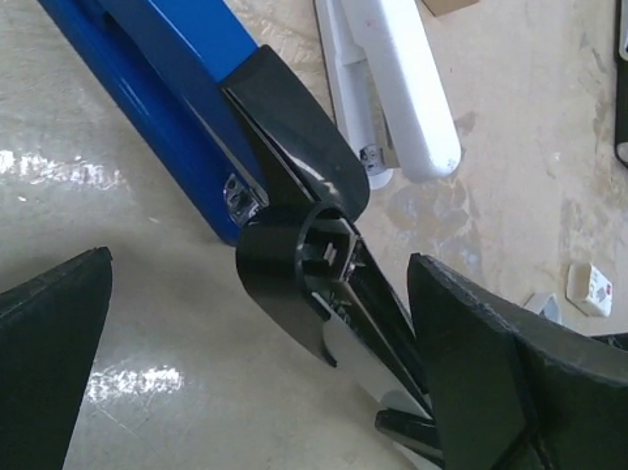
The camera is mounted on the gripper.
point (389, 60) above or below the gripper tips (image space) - above
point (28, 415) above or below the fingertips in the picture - below
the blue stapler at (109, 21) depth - 16.5 cm
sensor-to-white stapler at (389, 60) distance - 22.0 cm
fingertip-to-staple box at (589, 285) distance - 37.1 cm
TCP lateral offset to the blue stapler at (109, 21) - left 4.9 cm
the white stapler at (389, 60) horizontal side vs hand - right
